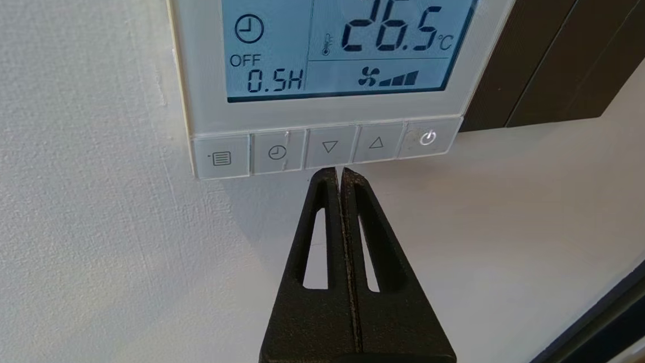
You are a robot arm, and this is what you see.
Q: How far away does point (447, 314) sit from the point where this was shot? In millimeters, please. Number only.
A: 290
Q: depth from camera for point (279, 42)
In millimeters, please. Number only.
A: 87
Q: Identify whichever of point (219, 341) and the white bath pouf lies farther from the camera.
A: Not visible.
